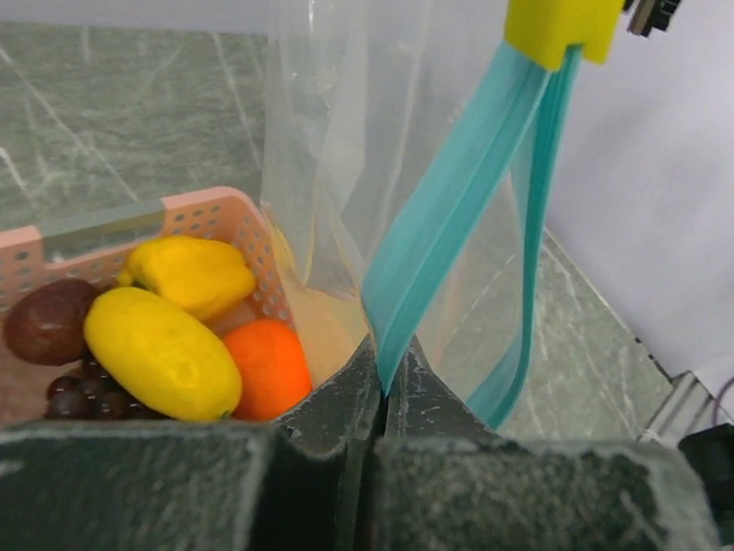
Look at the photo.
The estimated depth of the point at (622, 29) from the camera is 65.4 cm.
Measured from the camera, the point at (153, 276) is 37.6 cm away.
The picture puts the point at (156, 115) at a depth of 55.3 cm.
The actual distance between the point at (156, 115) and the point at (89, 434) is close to 57.9 cm.
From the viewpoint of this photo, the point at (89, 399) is 31.7 cm away.
